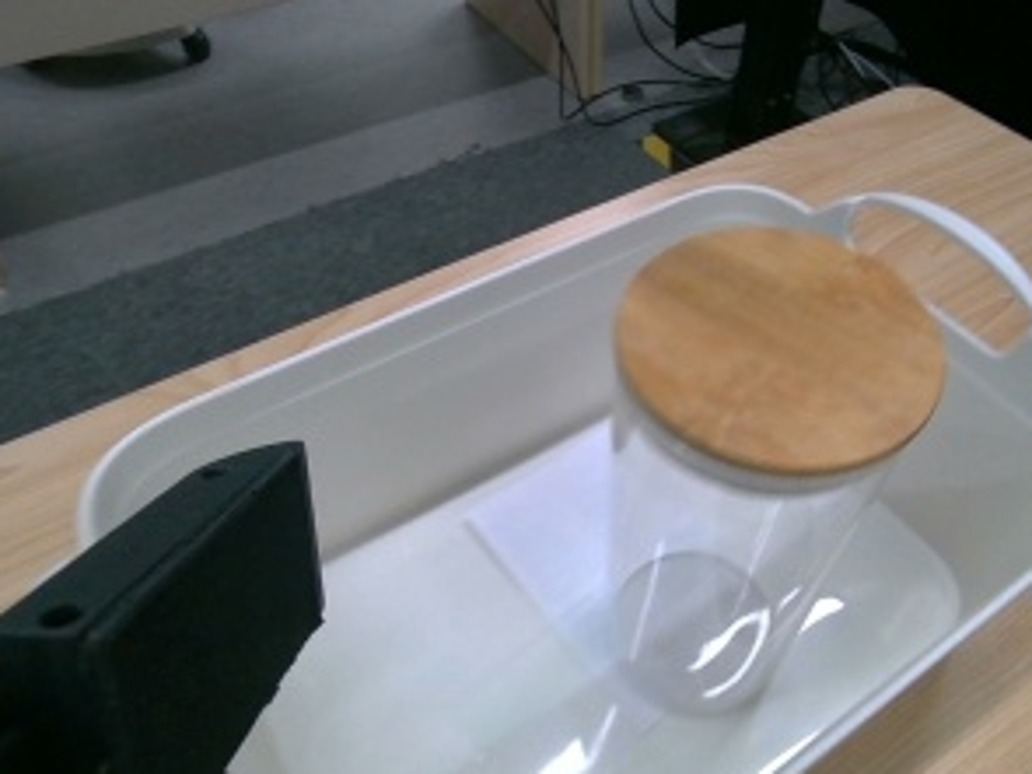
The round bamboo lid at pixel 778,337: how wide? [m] 0.067 metres
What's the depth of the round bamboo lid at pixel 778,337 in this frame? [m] 0.157 metres or so.
